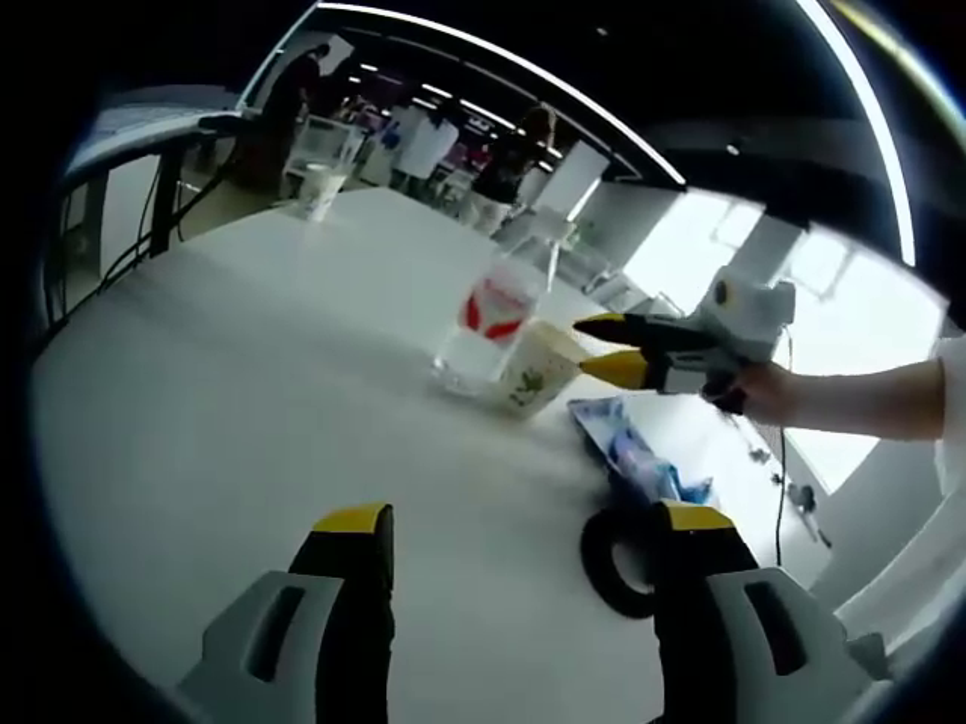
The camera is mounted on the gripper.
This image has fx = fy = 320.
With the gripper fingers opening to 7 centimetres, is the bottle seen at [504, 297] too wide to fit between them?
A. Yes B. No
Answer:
B.
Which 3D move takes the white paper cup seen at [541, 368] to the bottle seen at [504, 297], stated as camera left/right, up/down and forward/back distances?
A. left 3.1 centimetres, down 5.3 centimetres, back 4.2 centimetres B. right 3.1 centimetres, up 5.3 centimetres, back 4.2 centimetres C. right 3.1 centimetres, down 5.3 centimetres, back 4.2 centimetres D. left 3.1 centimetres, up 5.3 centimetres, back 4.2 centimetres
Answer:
D.
